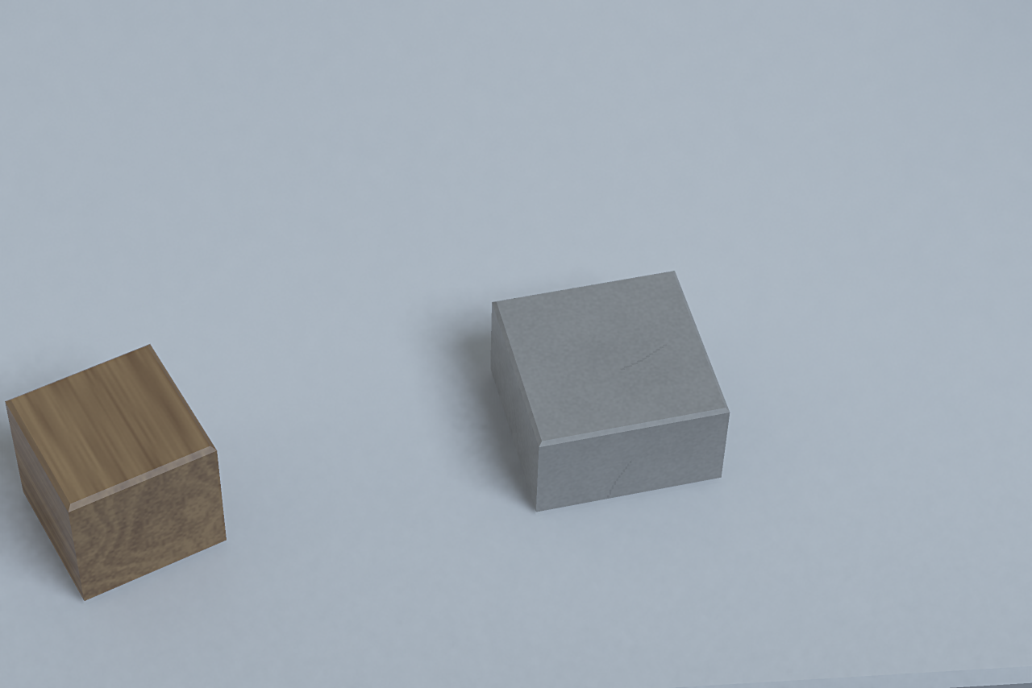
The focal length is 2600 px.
What's the depth to the block @ 607,391, in cm? Close to 44.4 cm.
Depth reading at the cube @ 118,470, in cm? Depth: 42.2 cm.
Quick one: depth of the spot at pixel 960,396, in cm? Approximately 47.0 cm.
